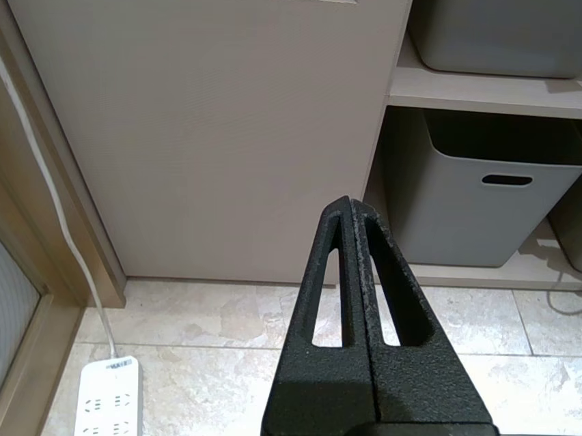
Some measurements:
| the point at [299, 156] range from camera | 62.9 cm |
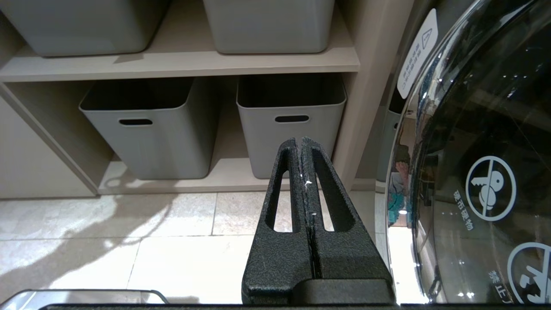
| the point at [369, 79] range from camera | 49.3 cm |
